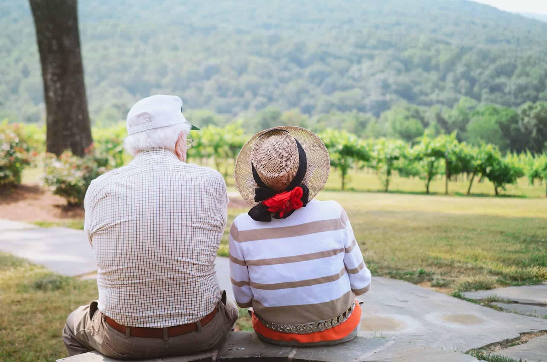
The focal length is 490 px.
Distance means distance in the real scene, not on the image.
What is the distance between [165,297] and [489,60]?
13.8 ft

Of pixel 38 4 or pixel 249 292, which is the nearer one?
pixel 249 292

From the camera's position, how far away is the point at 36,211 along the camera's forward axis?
30.2 ft

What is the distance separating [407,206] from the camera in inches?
223

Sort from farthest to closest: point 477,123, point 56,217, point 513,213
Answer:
point 56,217
point 477,123
point 513,213

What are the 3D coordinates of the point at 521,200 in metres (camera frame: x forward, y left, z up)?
(4.02, -2.05, -0.16)

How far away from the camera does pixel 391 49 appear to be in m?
8.06

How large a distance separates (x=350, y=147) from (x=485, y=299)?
527cm

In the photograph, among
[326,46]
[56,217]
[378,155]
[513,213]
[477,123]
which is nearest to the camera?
[513,213]

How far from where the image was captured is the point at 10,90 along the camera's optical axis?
46.4 m

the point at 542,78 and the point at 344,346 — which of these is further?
the point at 542,78

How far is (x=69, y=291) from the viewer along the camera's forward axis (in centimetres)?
448

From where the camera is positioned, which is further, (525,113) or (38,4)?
(38,4)

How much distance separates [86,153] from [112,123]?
601 inches

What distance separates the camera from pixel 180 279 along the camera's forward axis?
7.02 feet

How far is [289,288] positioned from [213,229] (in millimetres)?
438

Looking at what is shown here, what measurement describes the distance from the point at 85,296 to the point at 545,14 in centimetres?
462

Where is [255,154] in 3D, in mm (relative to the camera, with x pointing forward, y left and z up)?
(2227, 83, 122)

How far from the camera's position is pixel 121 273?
83.4 inches

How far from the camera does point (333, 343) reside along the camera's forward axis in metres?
2.25

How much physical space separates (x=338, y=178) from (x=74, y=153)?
214 inches

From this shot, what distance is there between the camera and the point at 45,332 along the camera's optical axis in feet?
11.6

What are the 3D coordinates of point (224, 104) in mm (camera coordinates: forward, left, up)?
(31578, 3160, 4956)
